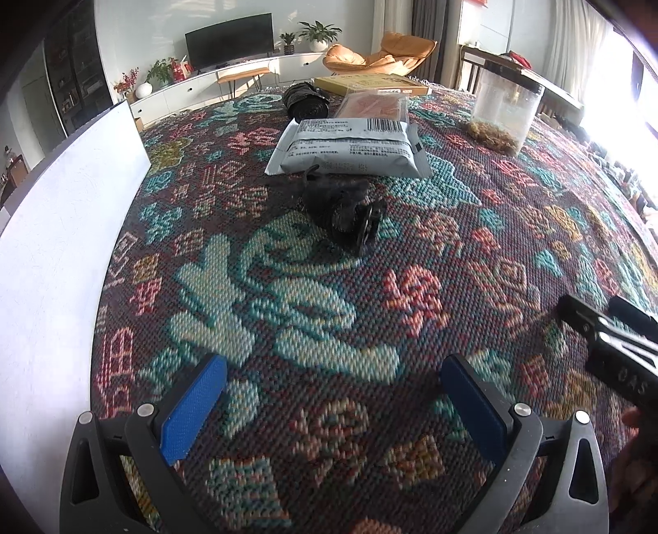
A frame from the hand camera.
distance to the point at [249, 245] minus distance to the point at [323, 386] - 0.05 m
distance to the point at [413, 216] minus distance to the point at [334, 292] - 0.03 m
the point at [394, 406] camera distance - 0.10 m
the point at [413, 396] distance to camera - 0.10 m
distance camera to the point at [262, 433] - 0.09 m
